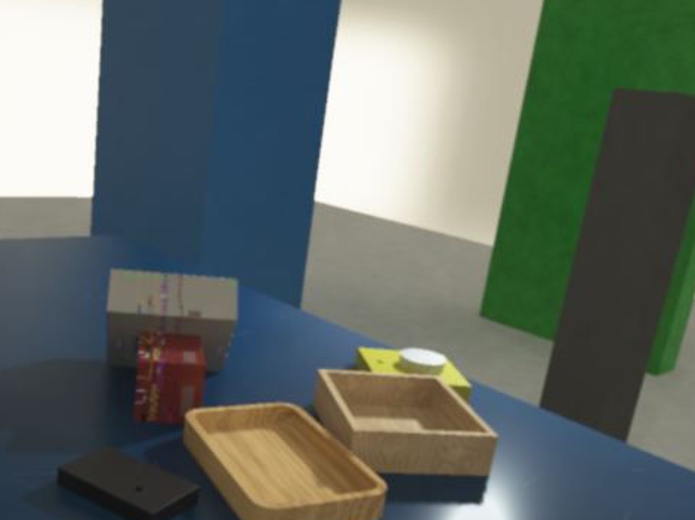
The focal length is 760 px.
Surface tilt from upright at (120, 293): 47 deg
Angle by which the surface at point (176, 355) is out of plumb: 90 deg
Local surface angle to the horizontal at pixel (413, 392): 90 deg
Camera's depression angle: 11 deg
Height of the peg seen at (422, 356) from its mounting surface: 0.3 inches
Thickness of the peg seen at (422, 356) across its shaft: 1.4 inches
